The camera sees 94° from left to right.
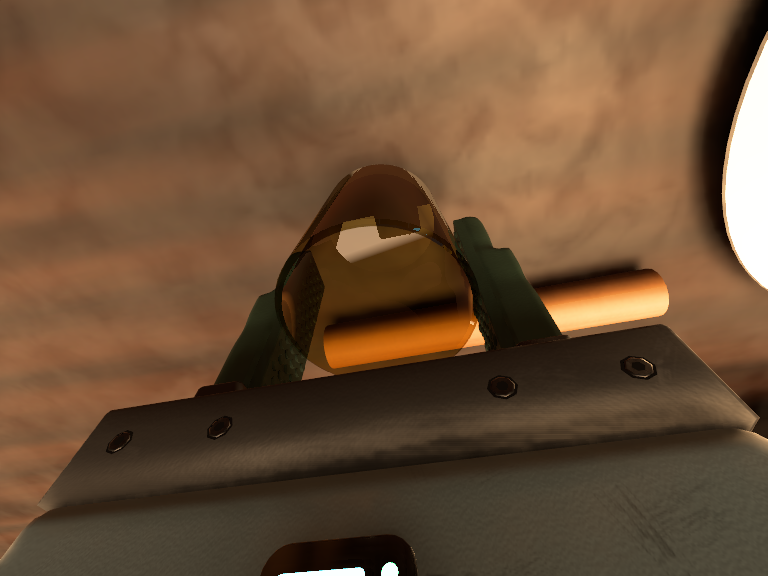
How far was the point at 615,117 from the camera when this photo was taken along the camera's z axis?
0.154 metres

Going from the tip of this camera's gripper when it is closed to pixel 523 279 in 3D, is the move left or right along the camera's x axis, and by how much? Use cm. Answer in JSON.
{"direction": "right", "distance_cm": 3.9}

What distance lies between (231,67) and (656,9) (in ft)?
0.542

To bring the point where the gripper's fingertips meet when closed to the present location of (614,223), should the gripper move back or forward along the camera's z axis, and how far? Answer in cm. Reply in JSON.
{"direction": "forward", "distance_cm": 3.0}

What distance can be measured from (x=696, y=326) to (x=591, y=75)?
17.2 centimetres

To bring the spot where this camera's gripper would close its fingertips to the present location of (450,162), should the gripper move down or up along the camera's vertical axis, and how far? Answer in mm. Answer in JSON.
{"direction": "up", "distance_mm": 44}

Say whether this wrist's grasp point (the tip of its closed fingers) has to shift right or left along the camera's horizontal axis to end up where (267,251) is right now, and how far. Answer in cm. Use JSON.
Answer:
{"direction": "left", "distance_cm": 6.3}

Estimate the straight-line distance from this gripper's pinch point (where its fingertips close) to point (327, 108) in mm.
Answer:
68

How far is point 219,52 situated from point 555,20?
131 millimetres

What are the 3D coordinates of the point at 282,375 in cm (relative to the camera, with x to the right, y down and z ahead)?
(-2.9, 2.5, 10.2)

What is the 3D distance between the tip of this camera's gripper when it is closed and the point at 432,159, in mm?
52

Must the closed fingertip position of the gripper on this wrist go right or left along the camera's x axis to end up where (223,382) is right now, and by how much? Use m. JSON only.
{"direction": "left", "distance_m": 0.043}

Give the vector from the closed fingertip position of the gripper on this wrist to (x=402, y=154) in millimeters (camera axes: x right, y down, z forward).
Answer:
(8, -47, 11)

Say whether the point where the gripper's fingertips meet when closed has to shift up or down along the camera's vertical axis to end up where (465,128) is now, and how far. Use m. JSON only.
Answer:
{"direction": "up", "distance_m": 0.056}

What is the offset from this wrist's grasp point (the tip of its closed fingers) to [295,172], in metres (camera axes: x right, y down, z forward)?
(-0.042, -0.041, 0.016)

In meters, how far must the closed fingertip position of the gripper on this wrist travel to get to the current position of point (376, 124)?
0.058

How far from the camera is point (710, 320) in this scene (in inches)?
8.57

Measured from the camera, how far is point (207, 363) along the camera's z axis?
0.791 feet

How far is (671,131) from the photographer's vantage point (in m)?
0.157

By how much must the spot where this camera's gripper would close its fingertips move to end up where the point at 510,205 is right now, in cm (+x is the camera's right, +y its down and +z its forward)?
(6.2, -2.7, 2.5)
